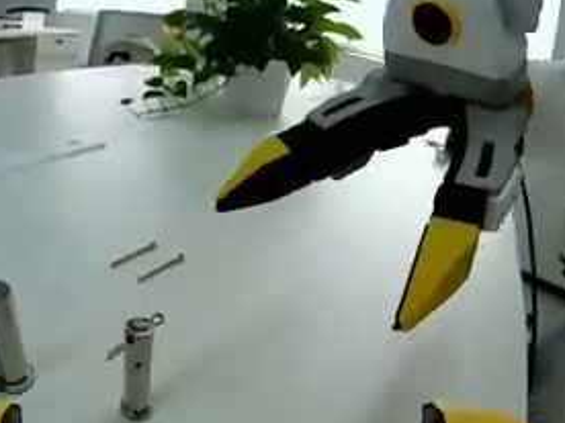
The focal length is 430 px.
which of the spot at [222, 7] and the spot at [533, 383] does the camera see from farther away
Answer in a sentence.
Given the spot at [222, 7] and the spot at [533, 383], the farther one from the lens is the spot at [222, 7].
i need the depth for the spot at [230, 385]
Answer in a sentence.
The camera's distance to the spot at [230, 385] comes out to 24.3cm.
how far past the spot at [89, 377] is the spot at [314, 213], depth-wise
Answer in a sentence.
Relative to the camera, the spot at [314, 213] is deeper than the spot at [89, 377] by 28.8cm.
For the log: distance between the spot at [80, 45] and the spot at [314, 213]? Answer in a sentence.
A string stretched from the spot at [80, 45] to the spot at [314, 213] would measure 328.7cm.
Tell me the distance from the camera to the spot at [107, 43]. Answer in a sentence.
From the lens, the spot at [107, 43] is about 190.7cm away.
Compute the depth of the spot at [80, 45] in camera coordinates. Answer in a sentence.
The spot at [80, 45] sits 302.7cm from the camera.
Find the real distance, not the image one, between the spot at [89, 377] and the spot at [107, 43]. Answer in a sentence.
Measured in 3D, the distance from the spot at [89, 377] to the spot at [107, 43] is 206.7cm.
